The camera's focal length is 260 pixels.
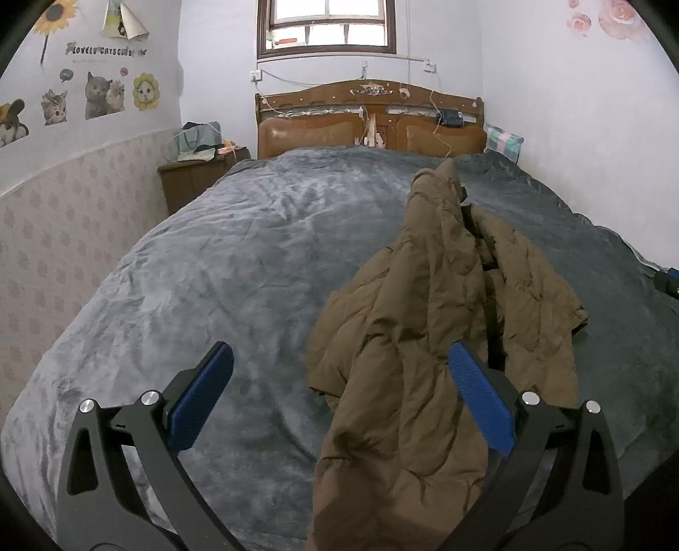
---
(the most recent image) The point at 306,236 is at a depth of 0.63 metres.
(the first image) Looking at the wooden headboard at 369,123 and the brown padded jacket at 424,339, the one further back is the wooden headboard.
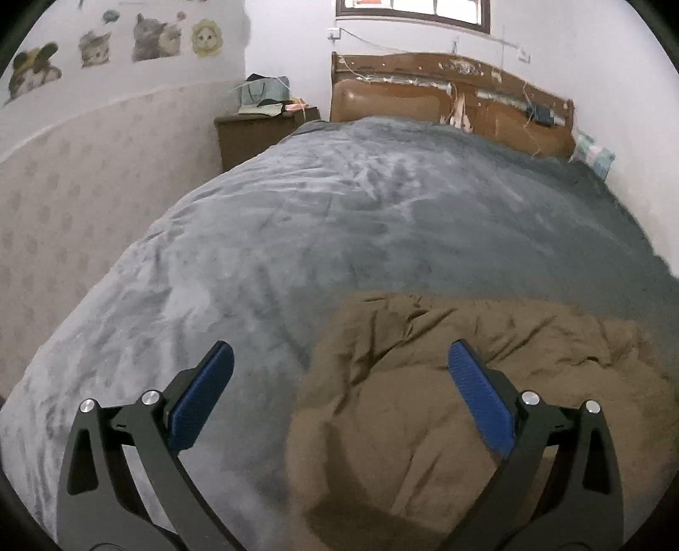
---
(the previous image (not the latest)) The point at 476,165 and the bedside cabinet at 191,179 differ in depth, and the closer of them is the point at 476,165.
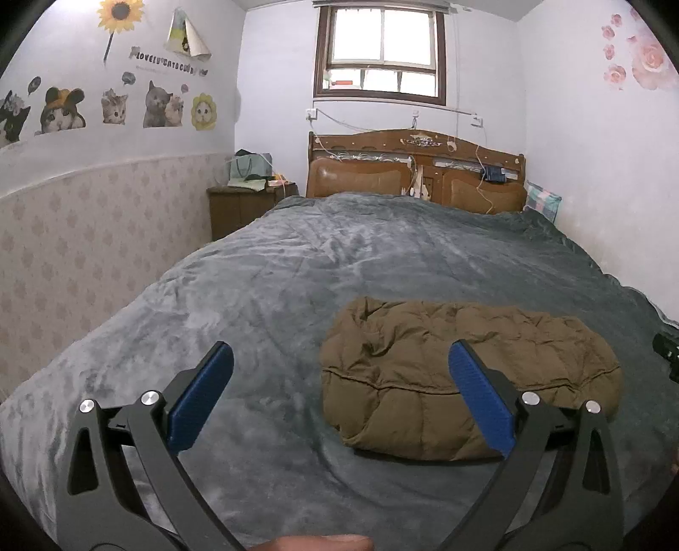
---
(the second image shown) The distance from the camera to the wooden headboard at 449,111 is 1.33 metres.
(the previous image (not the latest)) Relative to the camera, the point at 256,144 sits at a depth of 1.51 metres.
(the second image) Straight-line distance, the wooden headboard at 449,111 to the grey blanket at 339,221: 1.44 metres.
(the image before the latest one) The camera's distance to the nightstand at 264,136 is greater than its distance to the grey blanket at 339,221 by 0.98 metres.
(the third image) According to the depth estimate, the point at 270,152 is 2.04 metres from the camera.
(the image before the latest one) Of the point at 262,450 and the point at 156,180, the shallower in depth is the point at 262,450.
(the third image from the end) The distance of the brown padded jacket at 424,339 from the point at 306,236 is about 0.47 metres.
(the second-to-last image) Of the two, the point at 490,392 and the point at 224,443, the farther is the point at 224,443.
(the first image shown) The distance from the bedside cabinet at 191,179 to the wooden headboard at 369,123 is 1.42 metres.
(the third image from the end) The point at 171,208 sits 1.81 metres from the camera.
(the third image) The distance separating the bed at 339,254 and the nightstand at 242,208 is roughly 1.25 metres.
